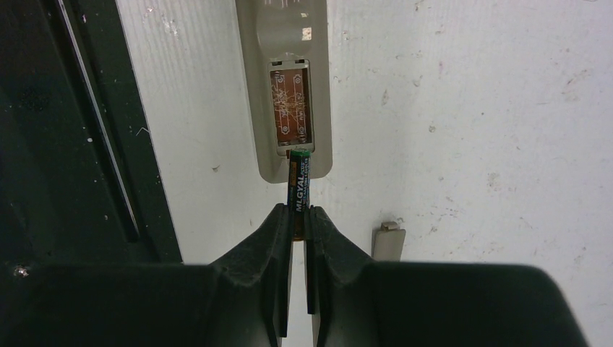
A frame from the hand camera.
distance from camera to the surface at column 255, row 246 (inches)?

I'd say 3.7 inches.

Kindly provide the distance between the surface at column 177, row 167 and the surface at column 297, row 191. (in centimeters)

About 11.1 centimeters, straight-line.

